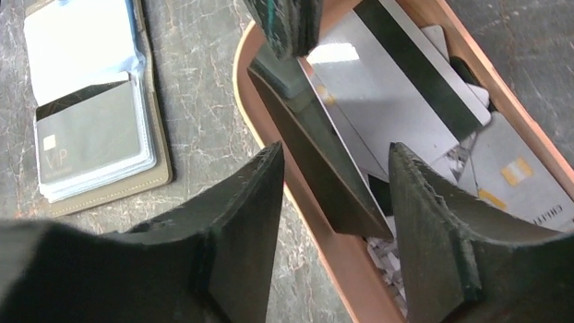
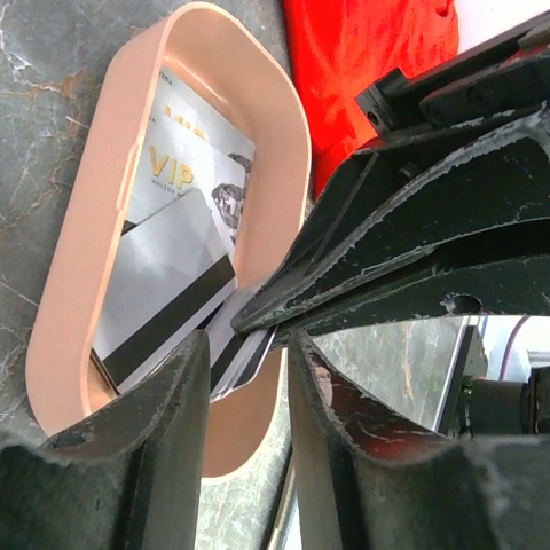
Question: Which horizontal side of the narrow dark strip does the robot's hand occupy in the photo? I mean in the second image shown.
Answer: right

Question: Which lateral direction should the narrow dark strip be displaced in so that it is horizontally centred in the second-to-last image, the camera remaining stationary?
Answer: left

